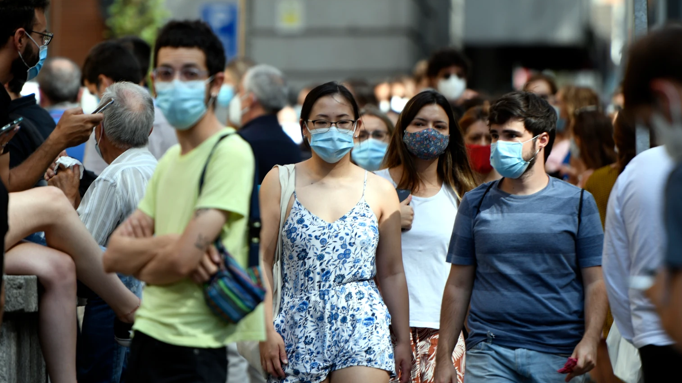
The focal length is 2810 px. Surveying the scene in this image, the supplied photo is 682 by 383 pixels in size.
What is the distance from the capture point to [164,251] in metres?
9.22

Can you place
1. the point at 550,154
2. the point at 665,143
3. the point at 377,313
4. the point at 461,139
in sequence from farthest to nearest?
the point at 550,154 → the point at 461,139 → the point at 377,313 → the point at 665,143

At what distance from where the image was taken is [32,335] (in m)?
12.7

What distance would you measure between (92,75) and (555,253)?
16.2 ft

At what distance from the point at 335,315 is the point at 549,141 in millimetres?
2112

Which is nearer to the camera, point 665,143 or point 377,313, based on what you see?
point 665,143

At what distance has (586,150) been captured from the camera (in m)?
17.9

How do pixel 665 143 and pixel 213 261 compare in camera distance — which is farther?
pixel 213 261

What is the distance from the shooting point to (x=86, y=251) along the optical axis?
12.4 meters

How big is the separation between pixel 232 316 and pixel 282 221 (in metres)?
3.05

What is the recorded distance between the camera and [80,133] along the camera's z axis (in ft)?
38.2

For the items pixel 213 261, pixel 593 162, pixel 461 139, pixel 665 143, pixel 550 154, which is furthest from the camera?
pixel 550 154

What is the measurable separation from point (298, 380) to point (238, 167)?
2.78m

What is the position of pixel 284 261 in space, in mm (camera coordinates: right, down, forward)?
(-249, 310, 12333)

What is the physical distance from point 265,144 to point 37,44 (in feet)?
15.8

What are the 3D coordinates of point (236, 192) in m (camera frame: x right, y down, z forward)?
(-0.34, 0.00, 9.22)

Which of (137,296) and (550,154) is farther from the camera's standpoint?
(550,154)

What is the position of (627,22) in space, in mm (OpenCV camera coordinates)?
(1880, -1113, 18468)

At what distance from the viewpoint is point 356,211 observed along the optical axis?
1224 centimetres

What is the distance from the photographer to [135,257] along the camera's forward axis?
369 inches

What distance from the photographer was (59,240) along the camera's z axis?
12.3 meters

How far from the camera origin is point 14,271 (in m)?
12.1

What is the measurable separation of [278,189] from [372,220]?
18.3 inches
